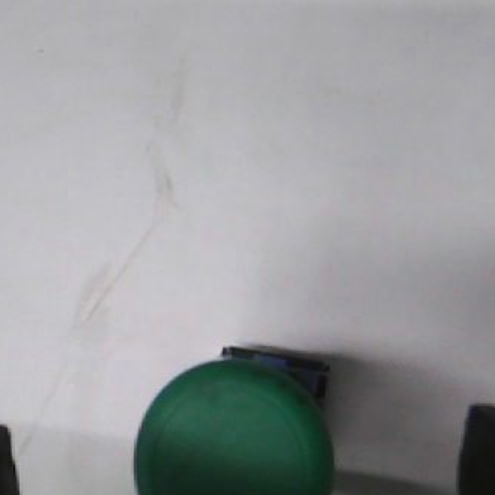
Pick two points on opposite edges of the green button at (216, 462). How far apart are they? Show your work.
Physical size ≈ 3.8 cm
Opposite edges: (136, 462), (333, 462)
Apparent size = 333 - 136 = 197 px
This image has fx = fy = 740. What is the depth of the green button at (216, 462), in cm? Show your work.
Distance from the camera = focal length * physical size / apparent size = 740 * 3.8 / 197 = 14.3 cm
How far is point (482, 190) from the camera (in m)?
0.215
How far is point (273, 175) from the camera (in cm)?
22.4
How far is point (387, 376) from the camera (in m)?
0.213
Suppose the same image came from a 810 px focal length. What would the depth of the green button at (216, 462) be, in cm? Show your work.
Distance from the camera = focal length * physical size / apparent size = 810 * 3.8 / 197 = 15.6 cm
